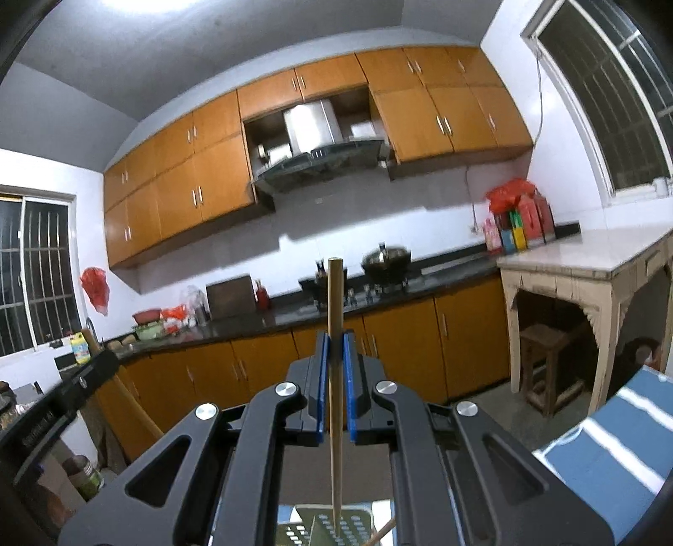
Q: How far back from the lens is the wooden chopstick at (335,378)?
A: The wooden chopstick at (335,378) appears at a camera distance of 0.4 ft.
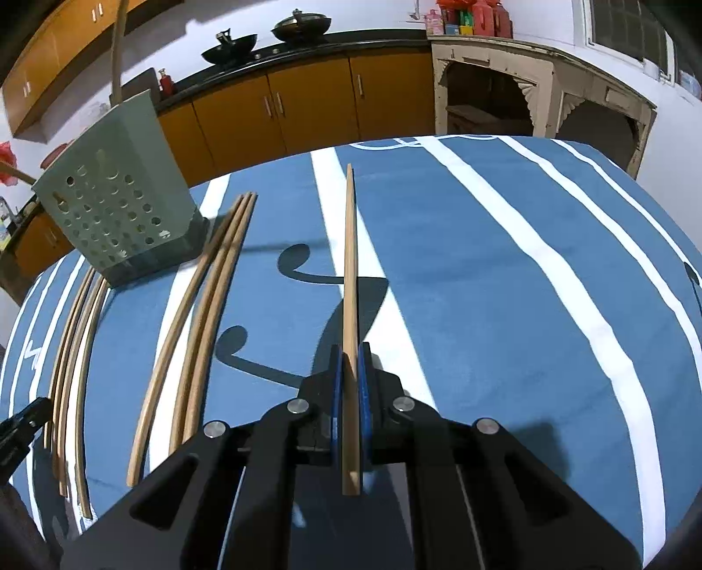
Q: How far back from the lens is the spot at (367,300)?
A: The spot at (367,300) appears at a camera distance of 0.5 ft.
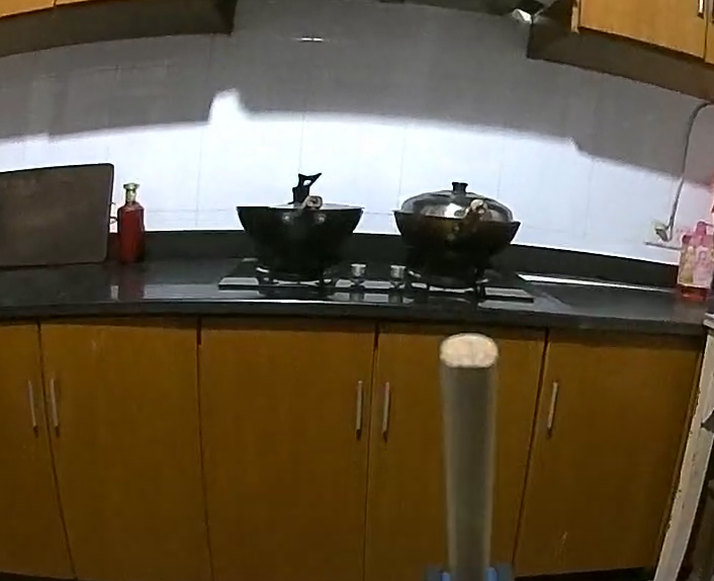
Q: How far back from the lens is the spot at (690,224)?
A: The spot at (690,224) appears at a camera distance of 6.2 ft.
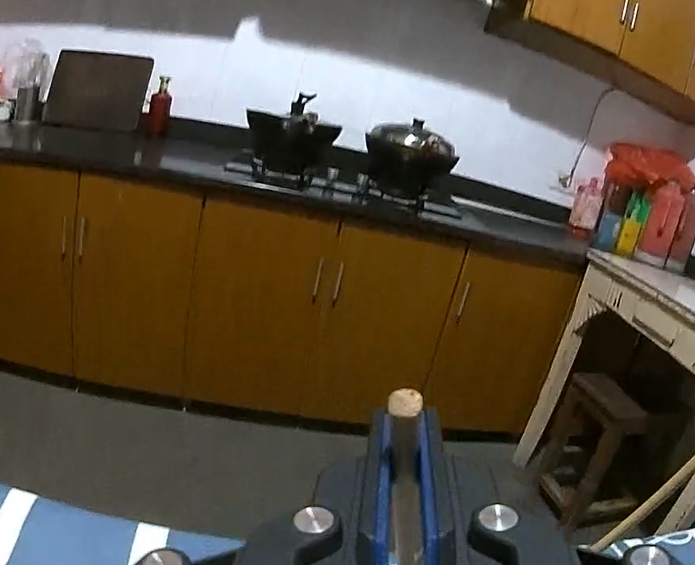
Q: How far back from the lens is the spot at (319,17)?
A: The spot at (319,17) appears at a camera distance of 5.4 ft.
